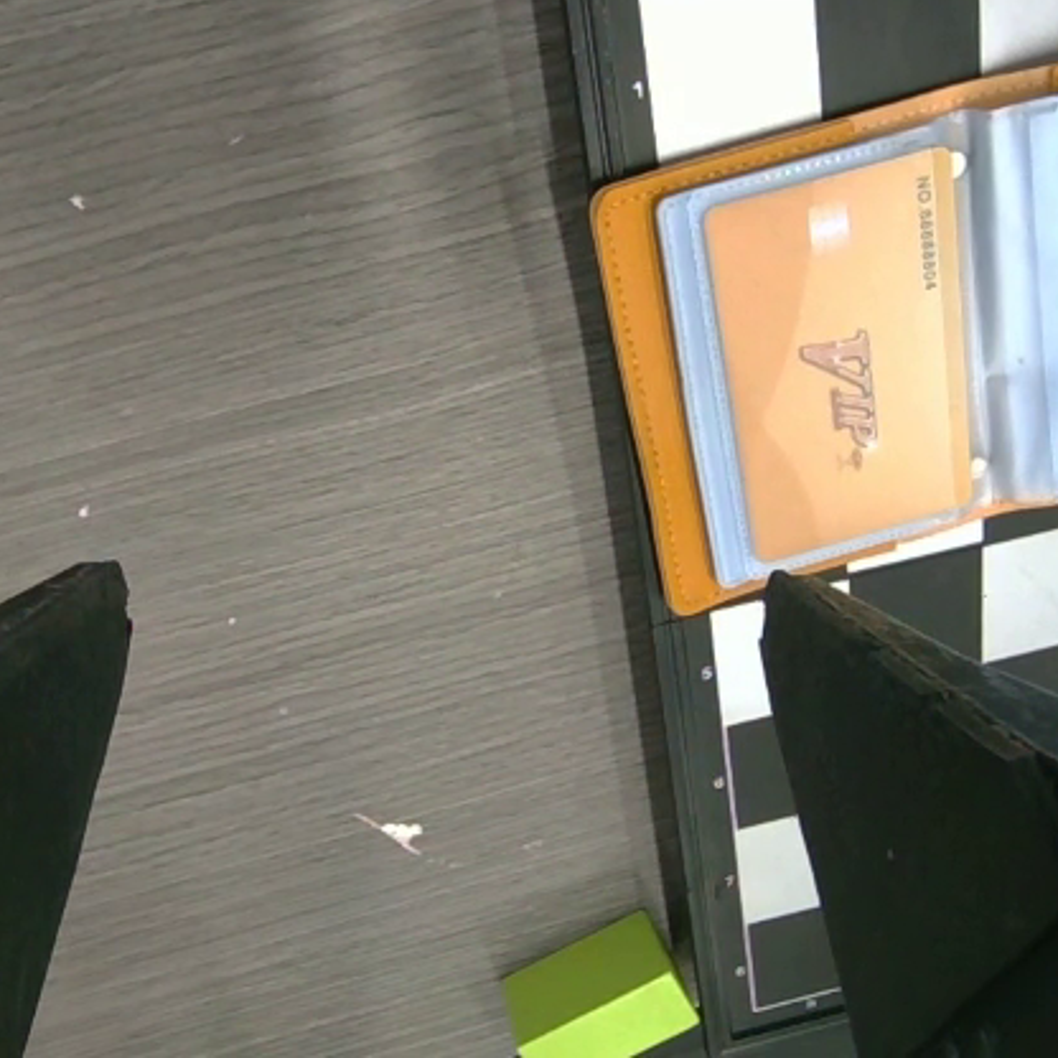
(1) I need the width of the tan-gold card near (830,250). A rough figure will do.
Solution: About 5 cm.
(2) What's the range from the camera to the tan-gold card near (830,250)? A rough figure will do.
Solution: About 23 cm.
